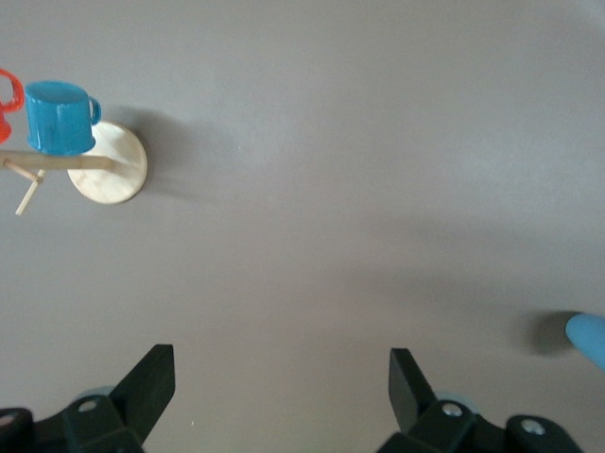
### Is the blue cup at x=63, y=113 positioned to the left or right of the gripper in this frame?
Left

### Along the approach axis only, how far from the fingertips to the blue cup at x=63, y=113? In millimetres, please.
Roughly 287mm

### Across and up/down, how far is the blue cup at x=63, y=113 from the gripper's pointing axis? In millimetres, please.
Left: 280mm and up: 178mm

